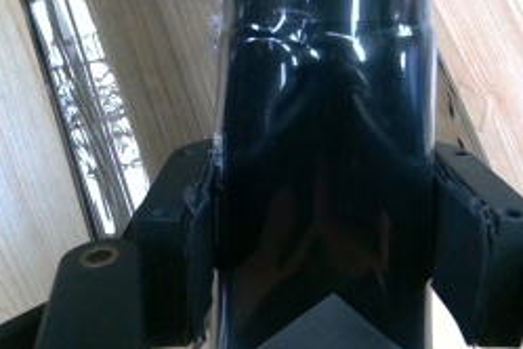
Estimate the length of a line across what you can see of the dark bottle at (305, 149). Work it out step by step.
Actual span: about 4.1 cm
Opposite edges: (215, 149), (431, 149)
Span in pixels = 431 - 215 = 216 px
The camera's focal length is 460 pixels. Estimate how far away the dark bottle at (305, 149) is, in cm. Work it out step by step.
Distance = focal length * actual span / span in pixels = 460 * 4.1 / 216 = 8.7 cm
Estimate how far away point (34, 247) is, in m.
0.24
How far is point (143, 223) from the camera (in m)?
0.07
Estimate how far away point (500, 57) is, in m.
0.28
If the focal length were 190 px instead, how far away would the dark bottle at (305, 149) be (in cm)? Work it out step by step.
Distance = focal length * actual span / span in pixels = 190 * 4.1 / 216 = 3.6 cm
